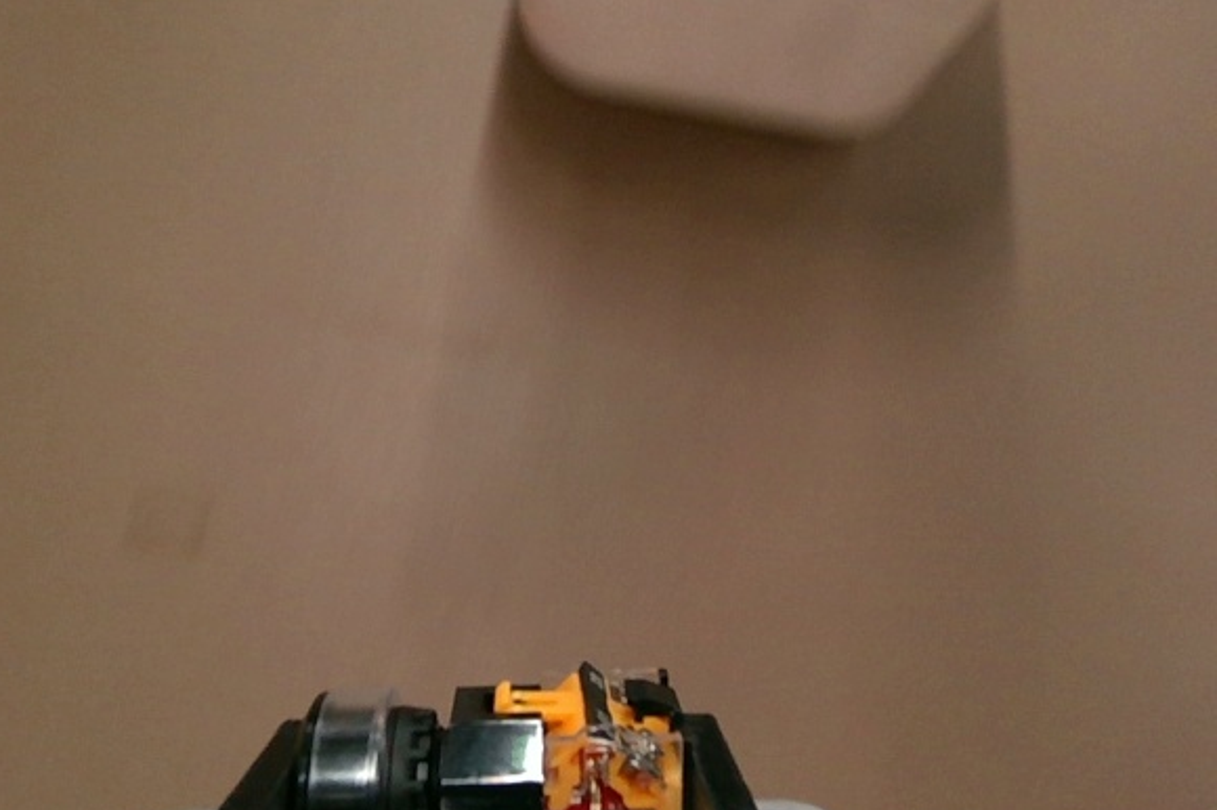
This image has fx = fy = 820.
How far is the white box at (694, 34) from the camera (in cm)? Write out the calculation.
Actual size ≈ 18.2 cm
Endpoints: (525, 34), (968, 34)
Apparent size = 968 - 525 = 443 px
Distance = focal length · actual size / apparent size = 820 · 18.2 / 443 = 33.7 cm
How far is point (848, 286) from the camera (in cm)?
36.7
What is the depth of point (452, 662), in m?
0.294
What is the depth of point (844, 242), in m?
0.375
